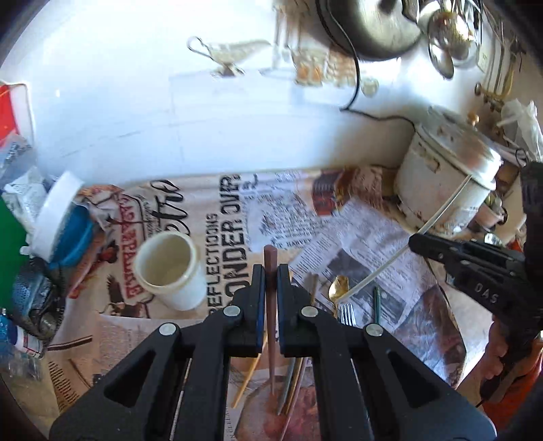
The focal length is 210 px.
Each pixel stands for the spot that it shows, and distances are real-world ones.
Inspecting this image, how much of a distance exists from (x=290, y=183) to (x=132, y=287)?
38.7 centimetres

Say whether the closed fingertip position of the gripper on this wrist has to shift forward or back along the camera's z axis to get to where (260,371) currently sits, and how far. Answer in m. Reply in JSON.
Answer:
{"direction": "forward", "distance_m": 0.101}

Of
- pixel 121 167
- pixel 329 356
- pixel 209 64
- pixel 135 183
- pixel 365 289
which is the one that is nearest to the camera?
pixel 329 356

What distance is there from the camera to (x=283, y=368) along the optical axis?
23.6 centimetres

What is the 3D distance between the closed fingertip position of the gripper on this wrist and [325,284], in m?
0.232

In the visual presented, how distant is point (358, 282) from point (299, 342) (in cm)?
30.9

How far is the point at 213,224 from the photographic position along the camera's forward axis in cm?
40.0

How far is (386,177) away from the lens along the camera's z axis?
1.664 ft

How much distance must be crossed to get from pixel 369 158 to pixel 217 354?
547 millimetres

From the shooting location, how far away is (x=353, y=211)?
0.455 metres

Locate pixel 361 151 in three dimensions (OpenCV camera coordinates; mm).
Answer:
(222, -166, 466)

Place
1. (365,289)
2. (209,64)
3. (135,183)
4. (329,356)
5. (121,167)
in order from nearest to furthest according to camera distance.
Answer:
(329,356) < (209,64) < (365,289) < (121,167) < (135,183)

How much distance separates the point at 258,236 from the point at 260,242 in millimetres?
12

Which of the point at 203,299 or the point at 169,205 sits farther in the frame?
the point at 169,205

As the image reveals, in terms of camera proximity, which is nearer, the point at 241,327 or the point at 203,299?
the point at 241,327

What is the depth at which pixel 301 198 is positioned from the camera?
46.6cm

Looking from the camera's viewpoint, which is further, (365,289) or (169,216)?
(169,216)

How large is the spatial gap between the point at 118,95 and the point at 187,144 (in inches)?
6.94

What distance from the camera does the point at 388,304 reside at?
305mm

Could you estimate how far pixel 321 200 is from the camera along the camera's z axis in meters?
0.467

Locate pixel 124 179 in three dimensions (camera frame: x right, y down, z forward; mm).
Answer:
(-325, -86, 370)

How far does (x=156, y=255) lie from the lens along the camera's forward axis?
0.258 metres

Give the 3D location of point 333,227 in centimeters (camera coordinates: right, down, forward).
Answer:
(12.6, 1.8, 41.5)

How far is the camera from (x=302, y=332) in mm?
71

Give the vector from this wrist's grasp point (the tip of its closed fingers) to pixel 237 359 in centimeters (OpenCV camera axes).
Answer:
(-4.8, 16.2, 11.0)

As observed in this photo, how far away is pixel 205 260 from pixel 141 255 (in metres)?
0.125

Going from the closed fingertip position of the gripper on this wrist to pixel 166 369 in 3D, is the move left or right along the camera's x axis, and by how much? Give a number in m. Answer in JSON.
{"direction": "left", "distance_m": 0.033}
